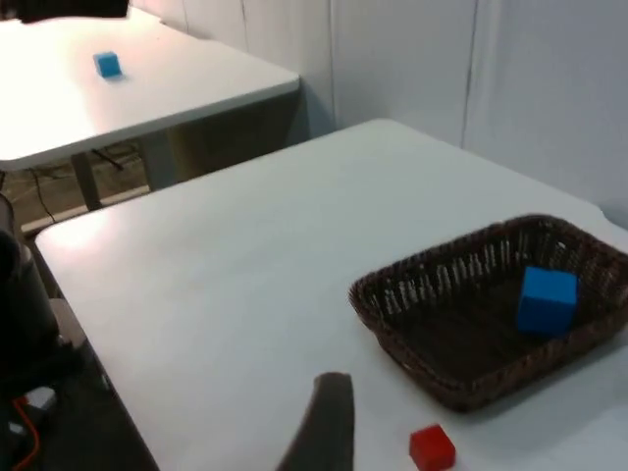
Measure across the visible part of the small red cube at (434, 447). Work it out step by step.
True size ≈ 3.8 cm
Endpoints: (409, 447), (454, 447)
Apparent size = 454 - 409 = 45 px
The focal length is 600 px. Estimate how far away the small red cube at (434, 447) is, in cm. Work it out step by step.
Depth = focal length * true size / apparent size = 600 * 3.8 / 45 = 50.7 cm
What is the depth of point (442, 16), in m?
0.979
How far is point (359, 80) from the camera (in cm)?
122.7
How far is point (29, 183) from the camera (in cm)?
264.0
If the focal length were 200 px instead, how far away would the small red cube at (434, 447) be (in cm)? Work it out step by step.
Depth = focal length * true size / apparent size = 200 * 3.8 / 45 = 16.9 cm
